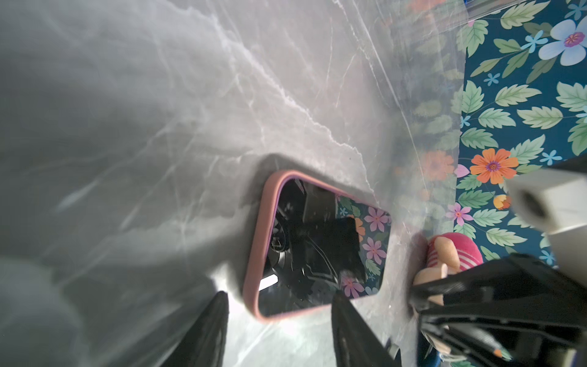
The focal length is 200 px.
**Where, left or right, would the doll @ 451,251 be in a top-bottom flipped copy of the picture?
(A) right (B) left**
A

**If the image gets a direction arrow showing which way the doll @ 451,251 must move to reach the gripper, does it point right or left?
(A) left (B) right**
A

